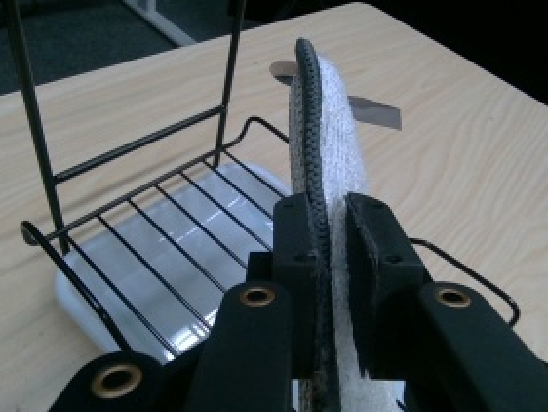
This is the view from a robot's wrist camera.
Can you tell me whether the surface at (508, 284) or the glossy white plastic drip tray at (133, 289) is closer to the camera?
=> the glossy white plastic drip tray at (133, 289)
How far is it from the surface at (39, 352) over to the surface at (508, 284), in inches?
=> 11.3 in
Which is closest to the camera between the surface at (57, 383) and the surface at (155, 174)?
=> the surface at (57, 383)
